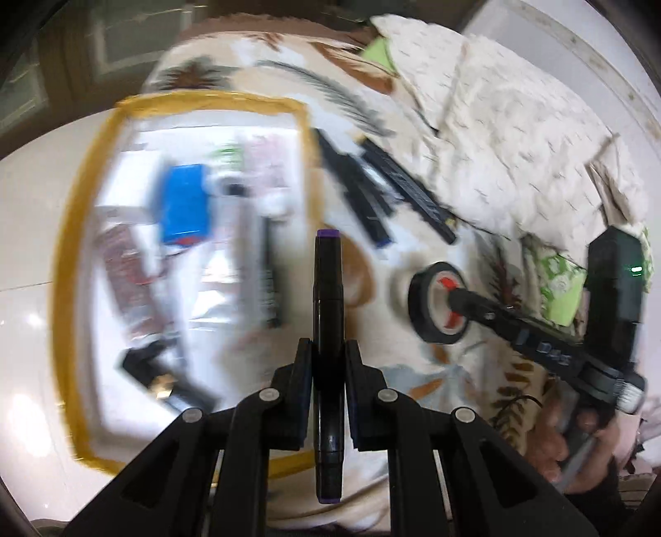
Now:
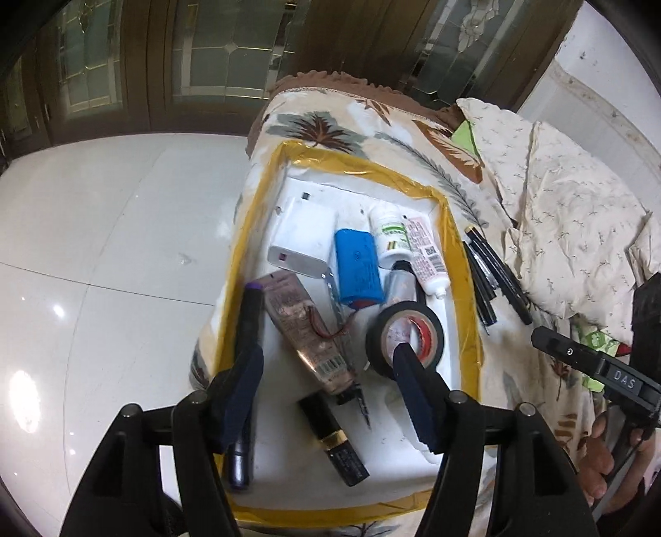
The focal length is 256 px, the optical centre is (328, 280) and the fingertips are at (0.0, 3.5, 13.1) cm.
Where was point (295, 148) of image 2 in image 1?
[130, 104]
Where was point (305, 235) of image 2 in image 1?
[126, 187]
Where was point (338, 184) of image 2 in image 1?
[187, 123]
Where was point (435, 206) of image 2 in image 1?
[298, 118]
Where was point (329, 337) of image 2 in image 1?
[144, 284]
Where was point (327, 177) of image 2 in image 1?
[172, 120]
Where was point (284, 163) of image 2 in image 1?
[125, 120]
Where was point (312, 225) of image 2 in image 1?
[137, 173]
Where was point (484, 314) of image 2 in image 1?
[372, 235]
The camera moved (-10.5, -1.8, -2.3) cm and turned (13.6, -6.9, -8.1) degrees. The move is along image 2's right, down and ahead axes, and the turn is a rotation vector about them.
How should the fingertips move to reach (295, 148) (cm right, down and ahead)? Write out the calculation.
Same point in image 1: (130, 104)
Lens distortion: too large to triangulate
Depth by eye ~ 21.4 cm
Right of the camera ~ -3.0 cm
Down from the camera ~ -12.2 cm
Offset = (right, down, depth) - fingertips = (-3.0, -12.2, 21.4) - (0.0, 3.5, 13.1) = (-3.0, -15.7, 8.3) cm
Between the fingers? no
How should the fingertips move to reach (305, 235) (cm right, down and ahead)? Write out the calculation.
Same point in image 1: (126, 187)
Lens distortion: too large to triangulate
Depth by eye ~ 18.9 cm
Right of the camera = (x - centre x) * depth / focal length = (305 - 328) * 18.9 / 256 = -1.7 cm
Down from the camera = (y - centre y) * depth / focal length = (235 - 280) * 18.9 / 256 = -3.3 cm
Offset = (right, down, depth) - fingertips = (-1.7, -3.3, 18.9) - (0.0, 3.5, 13.1) = (-1.7, -6.8, 5.8) cm
Between the fingers? no
